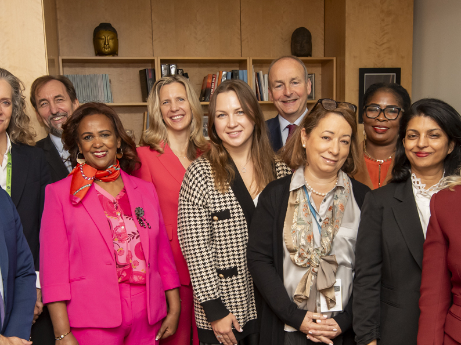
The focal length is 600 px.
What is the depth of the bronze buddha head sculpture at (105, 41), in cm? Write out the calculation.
Edges: (105, 22), (105, 56)
True span ~ 33.1 cm
Span in pixels = 56 - 22 = 34 px
Depth = focal length * true span / span in pixels = 600 * 33.1 / 34 = 584.1 cm
